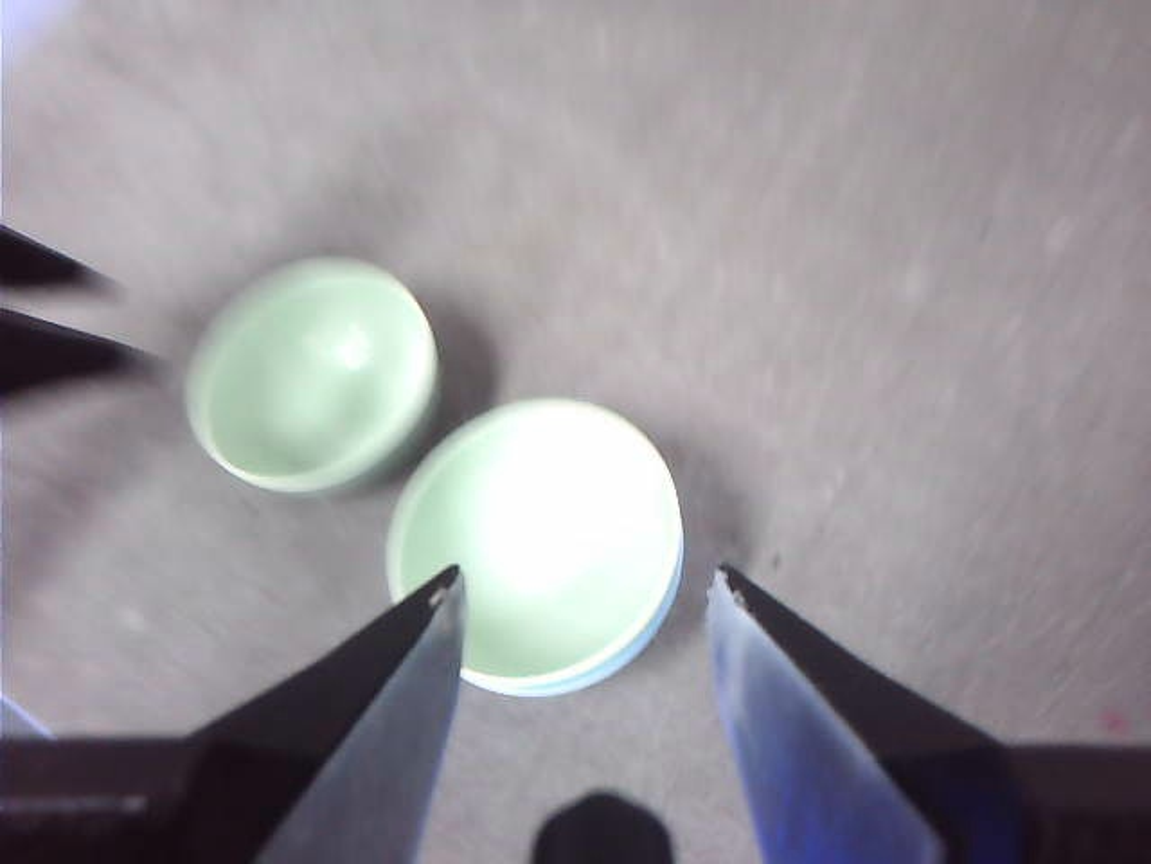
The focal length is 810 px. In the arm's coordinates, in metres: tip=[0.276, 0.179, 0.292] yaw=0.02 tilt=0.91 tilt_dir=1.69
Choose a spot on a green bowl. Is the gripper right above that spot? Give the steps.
Green bowl: pixel (313, 369)
Where the gripper would land: (658, 796)
Error right in the image ≈ -0.199 m
Error up in the image ≈ 0.232 m
Image right, in the arm's axes = (cos(yaw), sin(yaw)) = (cos(0.02), sin(0.02)) = (1.000, 0.020)
Image up, in the arm's axes = (-sin(yaw), cos(yaw)) = (-0.020, 1.000)
Move = error right × image right + error up × image up = -0.199 × (1.000, 0.020) + 0.232 × (-0.020, 1.000) = (-0.204, 0.228) m
Target = tip + move = (0.276, 0.179) + (-0.204, 0.228) = (0.072, 0.407) m
Length of the move = √((-0.204)² + 0.228²) = 0.306 m
Lined up (within 0.02 m)? 0.306 ≥ 0.02, so no
